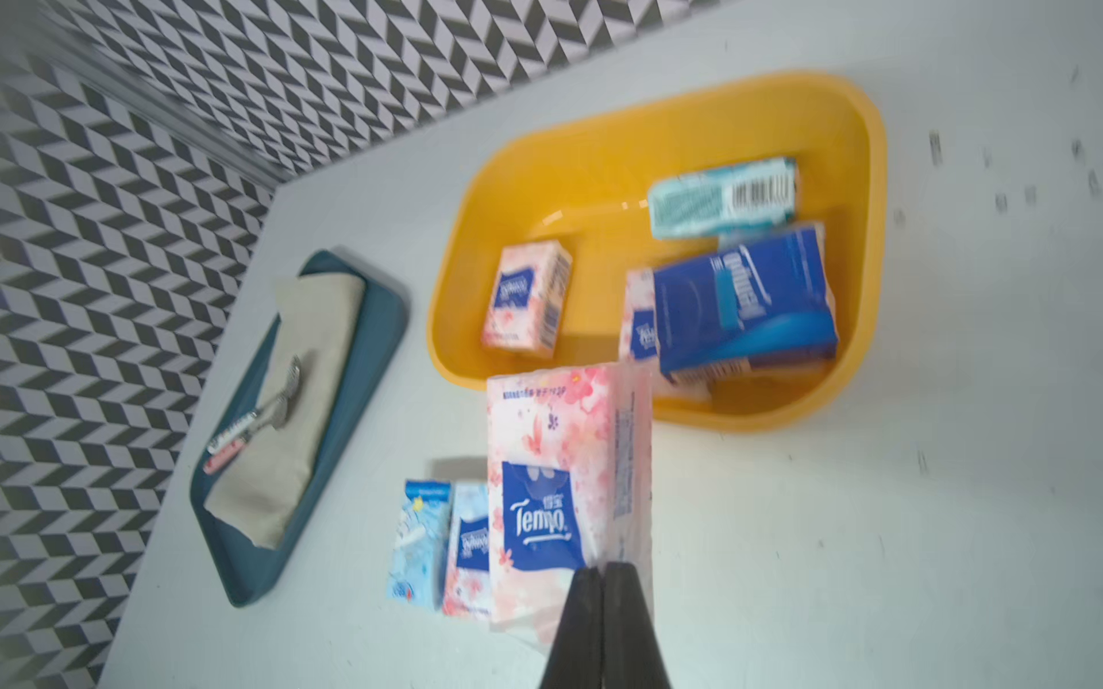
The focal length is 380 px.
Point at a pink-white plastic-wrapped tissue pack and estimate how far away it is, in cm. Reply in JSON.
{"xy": [534, 268], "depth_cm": 26.2}
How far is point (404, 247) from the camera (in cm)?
40.5
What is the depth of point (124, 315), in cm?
51.6
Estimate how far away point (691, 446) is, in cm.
22.0
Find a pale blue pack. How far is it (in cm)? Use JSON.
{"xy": [415, 582], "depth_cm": 24.3}
